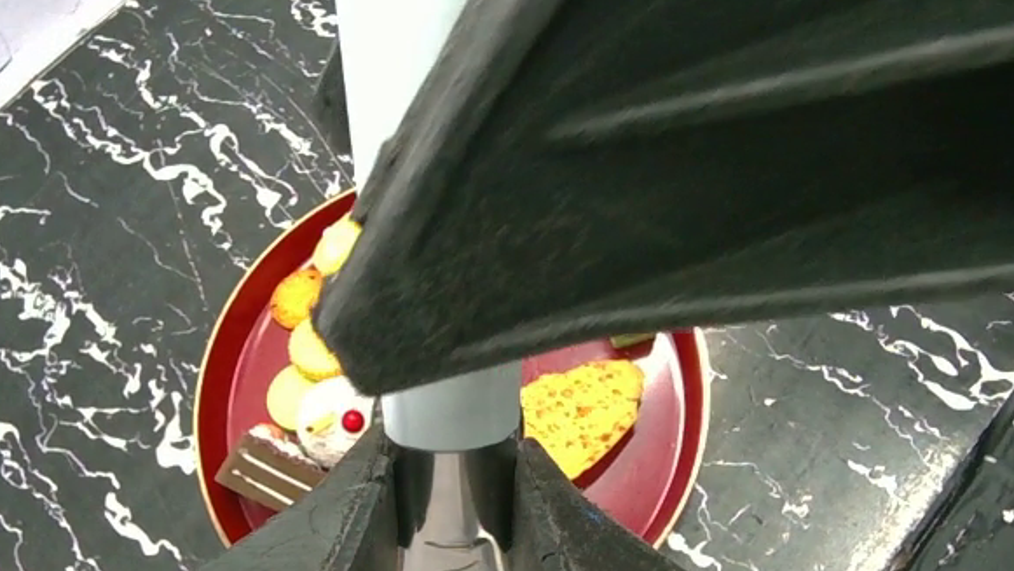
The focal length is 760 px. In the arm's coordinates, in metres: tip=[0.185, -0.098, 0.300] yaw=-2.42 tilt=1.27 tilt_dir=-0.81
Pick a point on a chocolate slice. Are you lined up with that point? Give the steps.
Chocolate slice: at (266, 470)
Going straight down, the gripper lands at: (454, 444)
Gap right in the image ~ -0.140 m
Gap up in the image ~ 0.062 m (measured parallel to the ground, though from here the point appears below the landing spot)
Image right, in the arm's axes = (cos(yaw), sin(yaw)) = (cos(-2.42), sin(-2.42)) = (-0.751, -0.661)
Image up, in the arm's axes = (-sin(yaw), cos(yaw)) = (0.661, -0.751)
Move = gap right * image right + gap up * image up = -0.140 * (-0.751, -0.661) + 0.062 * (0.661, -0.751) = (0.146, 0.046) m
New position = tip + move = (0.185, -0.098) + (0.146, 0.046) = (0.331, -0.052) m
Length of the move = sqrt(0.146**2 + 0.046**2) = 0.153 m
Lined up (within 0.02 m)? 0.153 >= 0.02, so no
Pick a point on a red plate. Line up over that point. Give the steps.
Red plate: at (636, 486)
Going straight down, the gripper lands at: (454, 444)
Gap right in the image ~ 0.064 m
Gap up in the image ~ 0.053 m (measured parallel to the ground, though from here the point appears below the landing spot)
Image right, in the arm's axes = (cos(yaw), sin(yaw)) = (cos(-2.42), sin(-2.42)) = (-0.751, -0.661)
Image up, in the arm's axes = (-sin(yaw), cos(yaw)) = (0.661, -0.751)
Move = gap right * image right + gap up * image up = 0.064 * (-0.751, -0.661) + 0.053 * (0.661, -0.751) = (-0.013, -0.082) m
New position = tip + move = (0.185, -0.098) + (-0.013, -0.082) = (0.172, -0.180) m
Length of the move = sqrt((-0.013)**2 + (-0.082)**2) = 0.083 m
Lined up already (within 0.02 m)? 0.083 >= 0.02, so no
